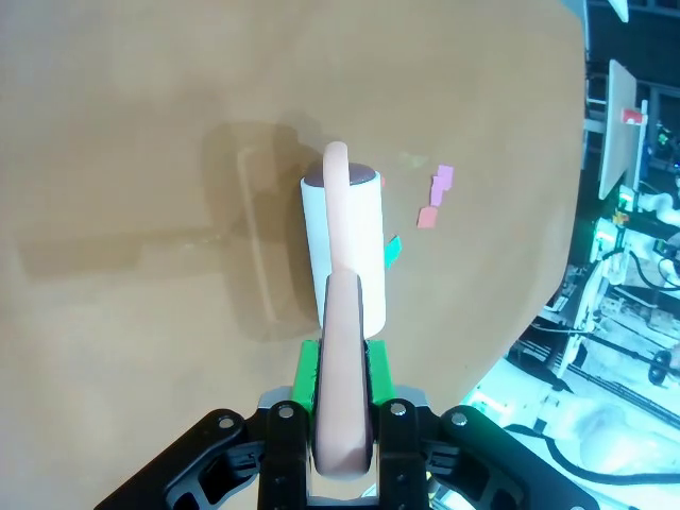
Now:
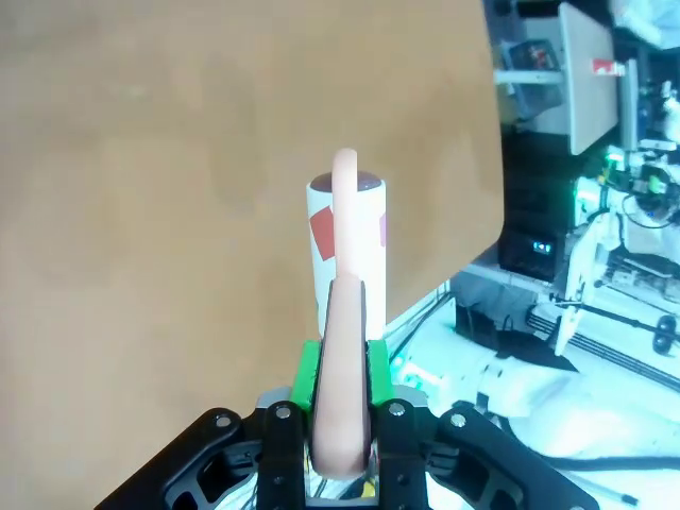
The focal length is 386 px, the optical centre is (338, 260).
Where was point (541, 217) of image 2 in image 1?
hidden
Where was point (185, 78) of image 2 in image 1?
[449, 156]
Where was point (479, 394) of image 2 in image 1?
[539, 420]
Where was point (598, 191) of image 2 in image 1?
[615, 233]
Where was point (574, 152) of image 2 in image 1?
[601, 197]
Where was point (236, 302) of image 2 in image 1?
[431, 360]
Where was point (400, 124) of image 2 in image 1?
[538, 198]
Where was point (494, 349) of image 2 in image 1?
[550, 382]
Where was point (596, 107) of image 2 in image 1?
[620, 153]
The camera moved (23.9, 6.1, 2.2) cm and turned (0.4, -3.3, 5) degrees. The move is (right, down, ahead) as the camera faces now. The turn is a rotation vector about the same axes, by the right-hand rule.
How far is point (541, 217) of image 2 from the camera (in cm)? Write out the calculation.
Same point in image 1: hidden, so can't triangulate
Depth by eye ≈ 176.0 cm
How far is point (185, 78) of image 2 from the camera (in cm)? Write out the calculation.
Same point in image 1: (449, 156)
Lens distortion: too large to triangulate
Depth by eye ≈ 29.2 cm
